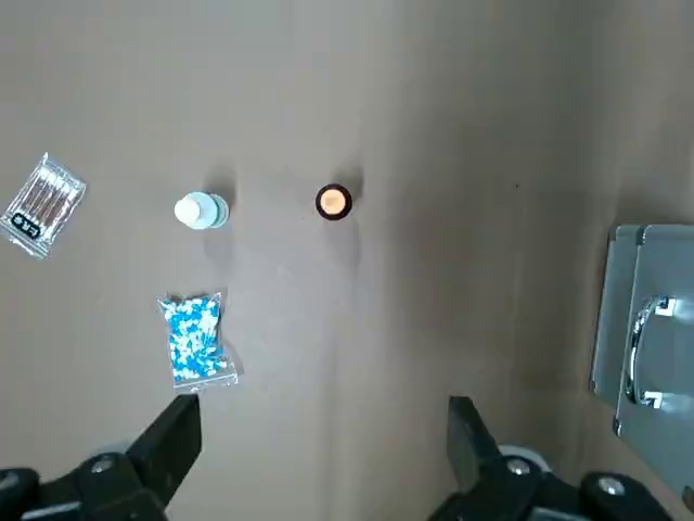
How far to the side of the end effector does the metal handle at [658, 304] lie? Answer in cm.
right: 30.3 centimetres
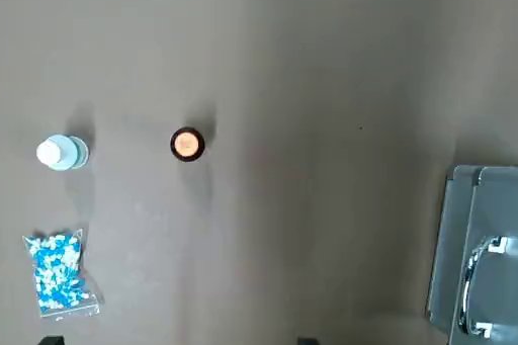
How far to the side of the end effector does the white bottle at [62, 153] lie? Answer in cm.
left: 17.4 centimetres
